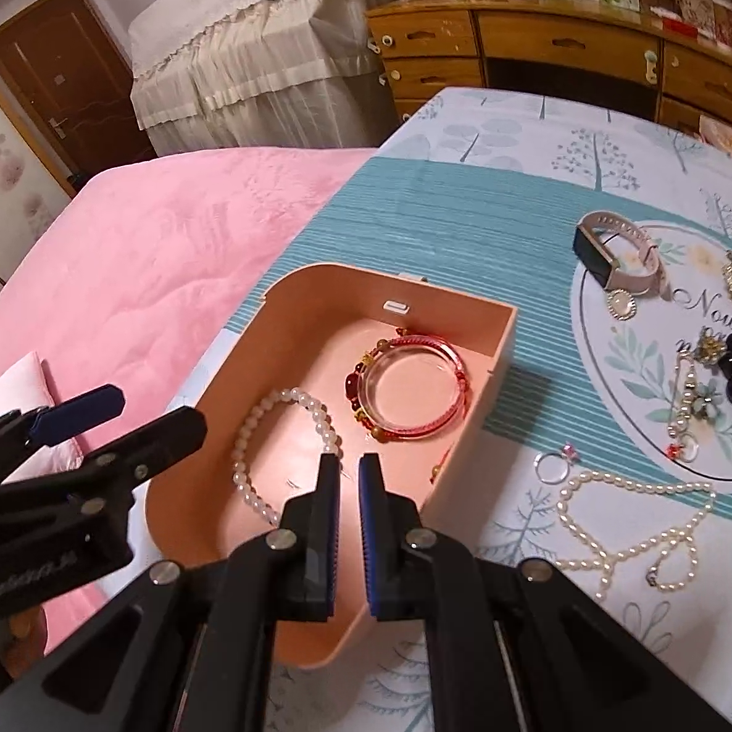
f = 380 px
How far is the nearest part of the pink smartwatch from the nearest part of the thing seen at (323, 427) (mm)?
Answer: About 179 millimetres
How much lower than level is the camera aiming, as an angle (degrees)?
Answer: About 56 deg
